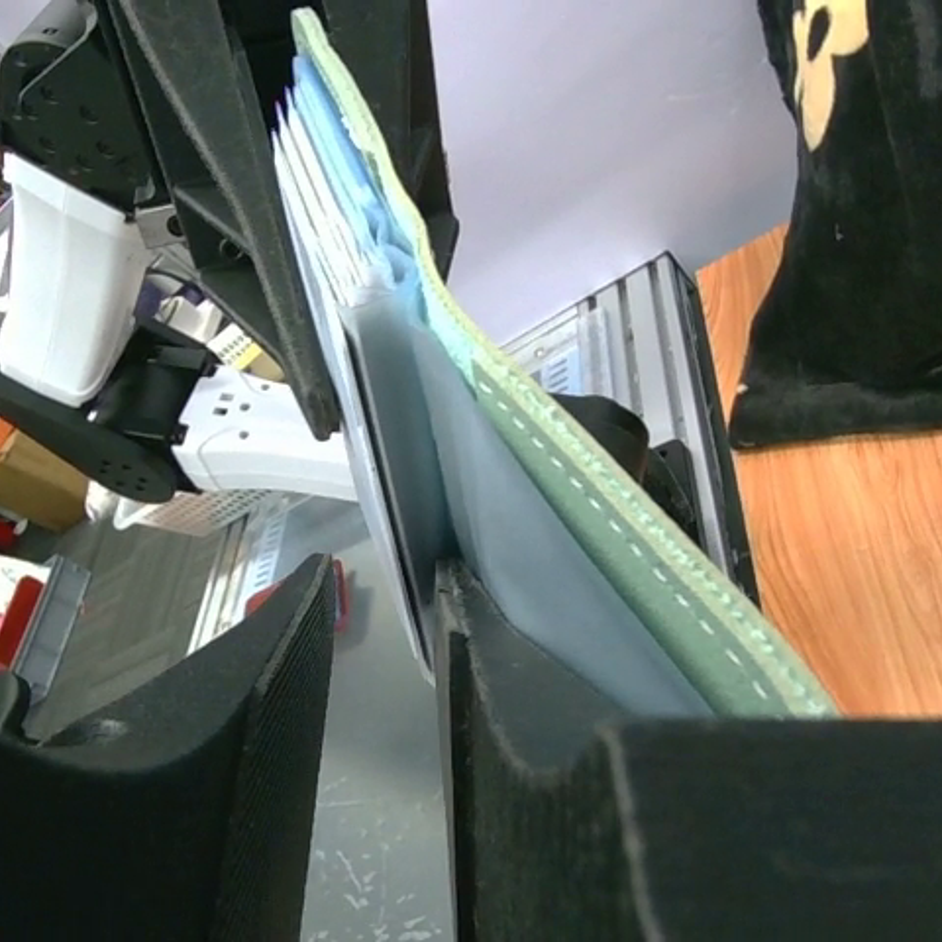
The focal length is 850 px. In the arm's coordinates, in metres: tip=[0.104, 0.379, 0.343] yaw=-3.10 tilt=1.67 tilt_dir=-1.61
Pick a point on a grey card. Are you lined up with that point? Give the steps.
Grey card: at (381, 434)
Going straight down, the gripper lands: below the picture
Offset right in the picture ≈ 0.027 m
Offset up in the picture ≈ -0.009 m (as if seen from straight overhead; perspective puts the point's pixel above the landing spot)
Picture right, in the arm's axes = (cos(yaw), sin(yaw)) = (cos(-3.10), sin(-3.10)) = (-0.999, -0.042)
Picture up, in the arm's axes = (-sin(yaw), cos(yaw)) = (0.042, -0.999)
Move = offset right × picture right + offset up × picture up = 0.027 × (-0.999, -0.042) + (-0.009) × (0.042, -0.999) = (-0.027, 0.008) m
Goal = tip + move = (0.104, 0.379) + (-0.027, 0.008) = (0.077, 0.387) m
Length of the move = √((-0.027)² + 0.008²) = 0.028 m
Lined up (within 0.02 m)? 0.028 ≥ 0.02, so no
